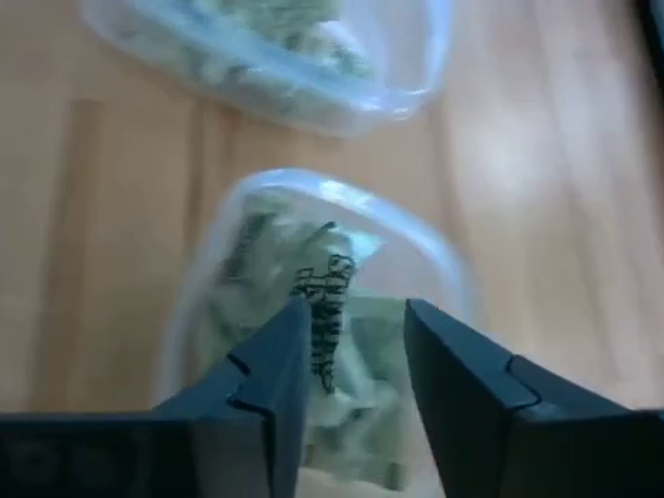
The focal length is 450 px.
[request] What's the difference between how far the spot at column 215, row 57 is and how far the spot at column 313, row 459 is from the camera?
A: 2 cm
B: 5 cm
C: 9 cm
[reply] B: 5 cm
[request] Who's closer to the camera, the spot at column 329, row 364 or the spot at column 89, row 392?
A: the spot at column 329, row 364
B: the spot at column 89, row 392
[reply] A: the spot at column 329, row 364
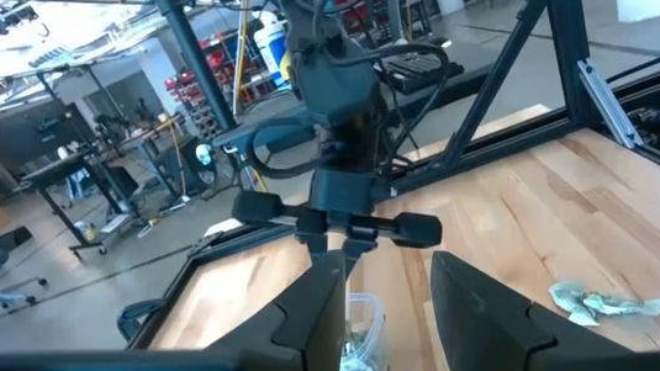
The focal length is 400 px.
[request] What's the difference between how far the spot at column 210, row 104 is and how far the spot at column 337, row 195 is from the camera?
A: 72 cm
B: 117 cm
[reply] A: 72 cm
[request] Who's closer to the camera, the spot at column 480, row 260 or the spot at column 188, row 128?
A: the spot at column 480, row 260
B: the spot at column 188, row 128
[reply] A: the spot at column 480, row 260
